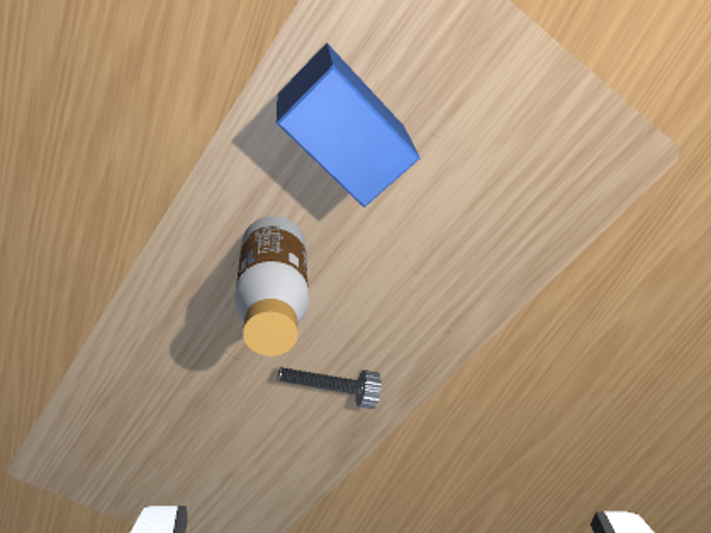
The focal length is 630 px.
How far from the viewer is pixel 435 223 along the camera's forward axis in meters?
0.434

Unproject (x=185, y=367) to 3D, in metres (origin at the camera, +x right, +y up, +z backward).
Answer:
(-0.132, -0.079, -0.475)

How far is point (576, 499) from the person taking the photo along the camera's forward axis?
592mm

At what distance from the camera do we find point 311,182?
1.345 ft

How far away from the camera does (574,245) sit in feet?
1.486

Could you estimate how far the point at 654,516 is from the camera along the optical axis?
0.613 metres

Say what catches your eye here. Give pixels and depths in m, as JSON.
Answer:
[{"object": "block", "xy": [345, 126], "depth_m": 0.333}, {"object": "bottle", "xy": [272, 284], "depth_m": 0.351}, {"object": "bolt", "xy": [360, 386], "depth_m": 0.477}]

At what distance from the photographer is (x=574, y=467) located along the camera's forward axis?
569 millimetres

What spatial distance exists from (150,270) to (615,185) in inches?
12.50

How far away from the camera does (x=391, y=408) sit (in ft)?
1.688

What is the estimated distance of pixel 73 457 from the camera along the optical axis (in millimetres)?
512

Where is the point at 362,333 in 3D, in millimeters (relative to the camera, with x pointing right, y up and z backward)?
(4, -51, -474)
